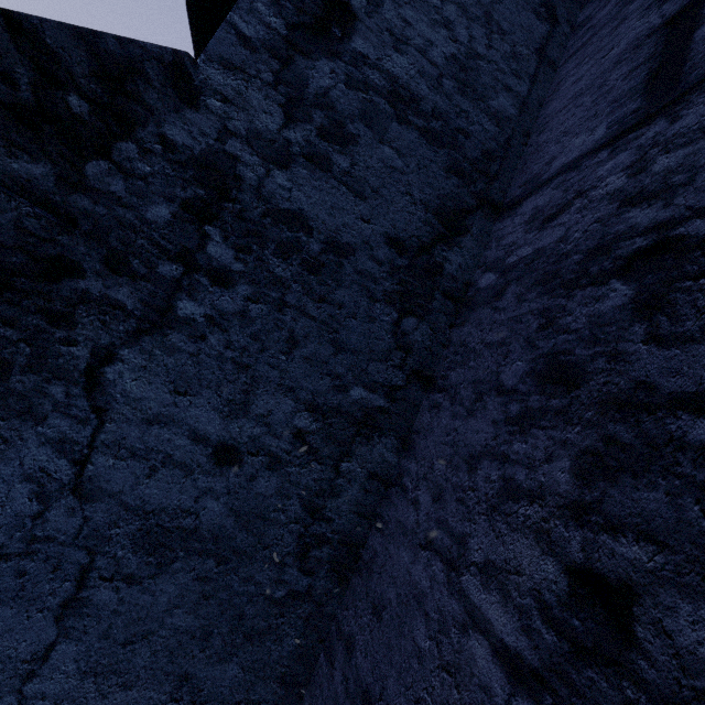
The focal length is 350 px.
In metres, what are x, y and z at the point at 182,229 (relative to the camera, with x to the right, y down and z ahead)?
(-1.06, -0.76, 2.19)

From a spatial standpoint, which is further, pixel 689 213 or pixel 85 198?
pixel 85 198

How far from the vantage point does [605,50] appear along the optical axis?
8.51ft

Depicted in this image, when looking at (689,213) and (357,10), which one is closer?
(689,213)

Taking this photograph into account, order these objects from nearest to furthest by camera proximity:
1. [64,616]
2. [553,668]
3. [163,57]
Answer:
[553,668]
[64,616]
[163,57]

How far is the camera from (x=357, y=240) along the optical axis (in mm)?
2539

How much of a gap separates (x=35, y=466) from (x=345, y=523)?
1.80 metres

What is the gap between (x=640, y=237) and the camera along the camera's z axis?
1.54m

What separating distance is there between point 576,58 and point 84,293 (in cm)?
414

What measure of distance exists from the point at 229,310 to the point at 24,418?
1217mm

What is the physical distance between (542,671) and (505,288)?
1912mm

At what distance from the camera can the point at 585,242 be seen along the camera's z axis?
1.83 m

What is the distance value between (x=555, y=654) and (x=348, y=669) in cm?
134

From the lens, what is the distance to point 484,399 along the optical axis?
6.50ft

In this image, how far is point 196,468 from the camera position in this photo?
2137 millimetres

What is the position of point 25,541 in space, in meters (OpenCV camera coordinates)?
(-1.74, 1.00, 1.87)

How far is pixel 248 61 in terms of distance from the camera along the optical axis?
2.38 meters

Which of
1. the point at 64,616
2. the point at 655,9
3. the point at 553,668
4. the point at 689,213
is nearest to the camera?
the point at 553,668

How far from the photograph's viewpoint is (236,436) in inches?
87.1

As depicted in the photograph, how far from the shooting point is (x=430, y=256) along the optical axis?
8.86 feet

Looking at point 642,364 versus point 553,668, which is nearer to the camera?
point 553,668

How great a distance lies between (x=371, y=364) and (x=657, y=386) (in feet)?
5.20

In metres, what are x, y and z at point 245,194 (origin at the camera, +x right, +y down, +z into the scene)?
(-0.71, -1.04, 2.32)
